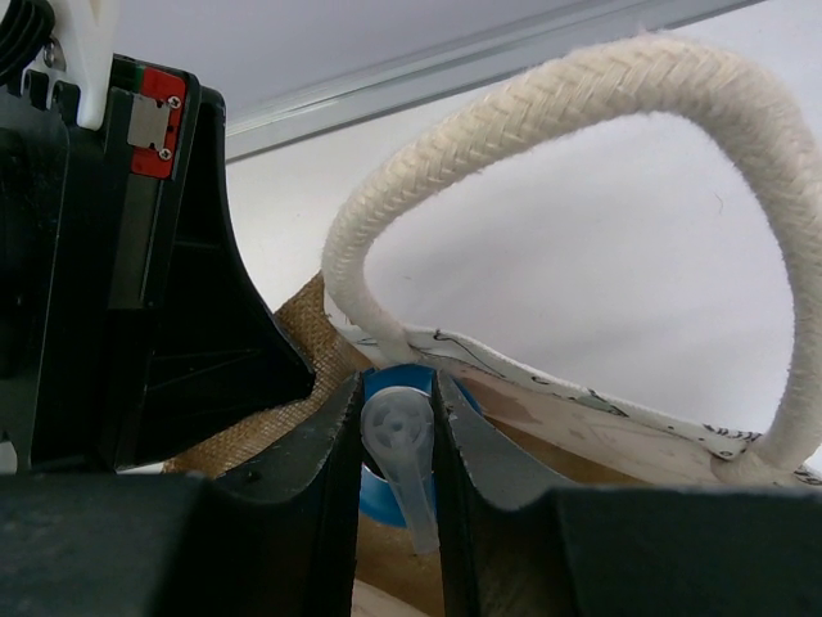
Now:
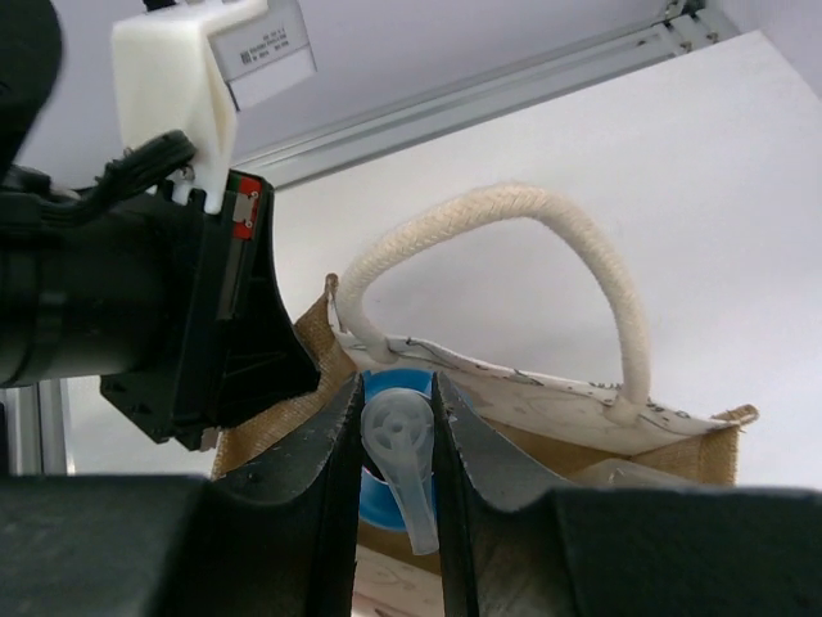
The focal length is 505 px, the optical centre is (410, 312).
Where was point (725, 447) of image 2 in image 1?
out of view
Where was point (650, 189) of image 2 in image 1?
hidden
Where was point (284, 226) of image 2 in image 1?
[305, 185]
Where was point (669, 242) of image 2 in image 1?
hidden
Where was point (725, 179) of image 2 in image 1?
out of view
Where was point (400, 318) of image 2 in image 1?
[433, 302]
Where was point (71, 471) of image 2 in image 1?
hidden
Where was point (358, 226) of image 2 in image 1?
hidden
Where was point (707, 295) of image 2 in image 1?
out of view
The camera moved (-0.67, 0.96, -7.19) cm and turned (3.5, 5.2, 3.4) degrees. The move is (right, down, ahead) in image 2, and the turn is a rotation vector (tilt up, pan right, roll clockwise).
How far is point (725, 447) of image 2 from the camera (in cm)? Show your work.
Same point in image 1: out of view, so can't triangulate
Depth by eye ≈ 20.9 cm
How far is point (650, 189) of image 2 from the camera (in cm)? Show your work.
Same point in image 1: hidden, so can't triangulate
Depth by eye ≈ 43.3 cm
